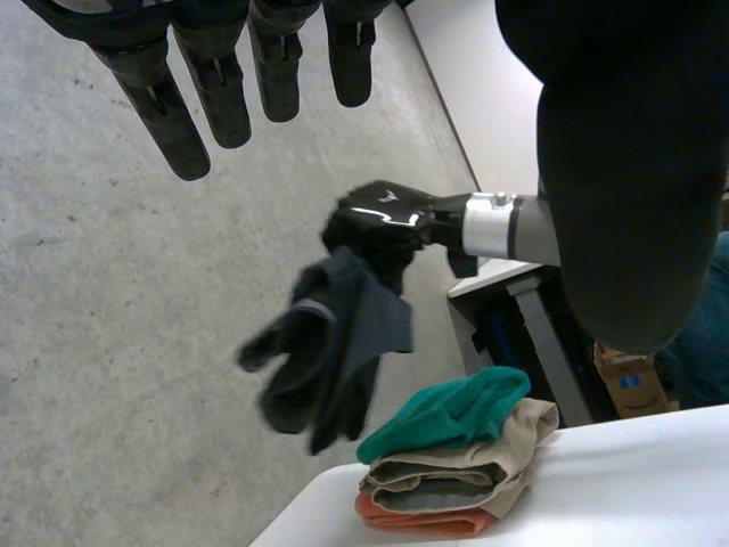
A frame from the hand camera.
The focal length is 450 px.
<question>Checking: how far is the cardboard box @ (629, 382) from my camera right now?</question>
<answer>It's roughly 161.5 centimetres from the lens.</answer>
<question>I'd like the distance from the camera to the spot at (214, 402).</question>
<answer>Roughly 77.7 centimetres.</answer>
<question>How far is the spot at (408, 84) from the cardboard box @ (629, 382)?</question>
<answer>roughly 168.2 centimetres</answer>
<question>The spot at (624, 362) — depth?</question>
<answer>Approximately 161.3 centimetres.</answer>
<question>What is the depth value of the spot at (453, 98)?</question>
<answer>Close to 254.5 centimetres.</answer>
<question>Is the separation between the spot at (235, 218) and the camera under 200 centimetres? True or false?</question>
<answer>true</answer>
